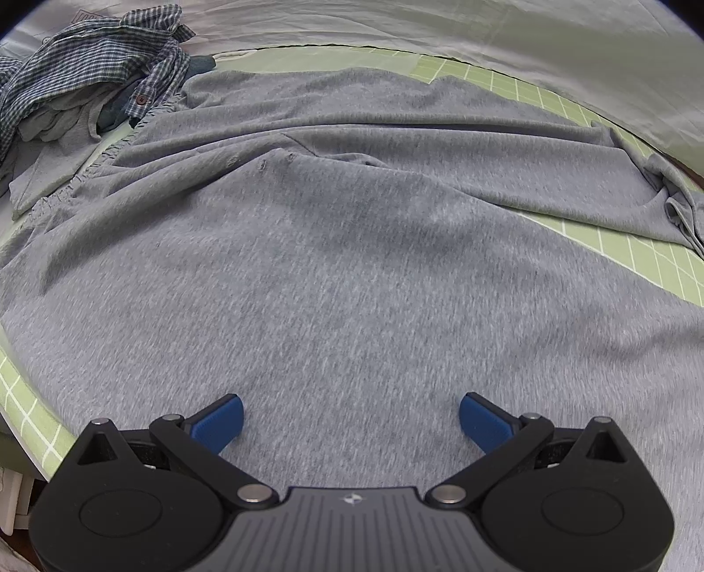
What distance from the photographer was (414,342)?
0.161m

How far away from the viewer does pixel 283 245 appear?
184 mm

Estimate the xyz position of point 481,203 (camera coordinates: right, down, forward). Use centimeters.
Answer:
(7.6, -6.8, 17.2)

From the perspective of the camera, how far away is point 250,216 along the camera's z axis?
19.2 cm

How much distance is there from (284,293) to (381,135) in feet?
0.457

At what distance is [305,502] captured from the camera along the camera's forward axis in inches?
2.27

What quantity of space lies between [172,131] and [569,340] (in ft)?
1.210

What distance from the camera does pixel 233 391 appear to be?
0.487ft

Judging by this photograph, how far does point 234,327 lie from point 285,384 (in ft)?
0.137

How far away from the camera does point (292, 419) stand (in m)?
0.143

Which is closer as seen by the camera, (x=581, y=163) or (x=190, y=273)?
(x=190, y=273)

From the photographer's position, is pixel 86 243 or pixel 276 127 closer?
pixel 86 243

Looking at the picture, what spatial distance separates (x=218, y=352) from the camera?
0.157 meters

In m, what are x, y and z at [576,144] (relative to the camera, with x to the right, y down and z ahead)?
(0.230, -0.179, 0.239)

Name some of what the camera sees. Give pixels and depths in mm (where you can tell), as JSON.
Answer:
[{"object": "grey long-sleeved garment", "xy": [352, 263], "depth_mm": 179}, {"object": "blue plaid shirt", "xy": [88, 74]}, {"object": "green grid mat", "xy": [637, 251]}]

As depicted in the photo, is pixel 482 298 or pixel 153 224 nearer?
pixel 482 298

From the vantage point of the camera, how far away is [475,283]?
0.562 ft

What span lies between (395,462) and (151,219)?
0.222 meters
